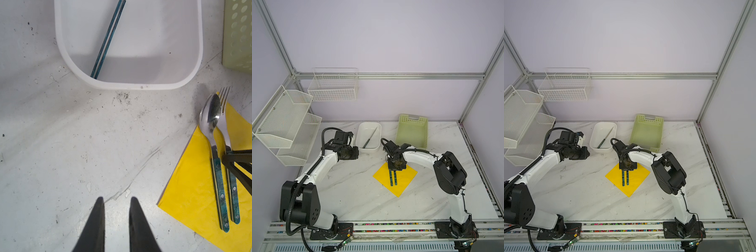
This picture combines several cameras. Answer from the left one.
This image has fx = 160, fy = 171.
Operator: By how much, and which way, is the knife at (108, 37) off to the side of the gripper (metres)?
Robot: left 0.011 m
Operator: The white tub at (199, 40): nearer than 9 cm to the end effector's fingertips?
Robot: no
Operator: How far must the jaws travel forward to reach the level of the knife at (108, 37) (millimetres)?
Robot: 184 mm
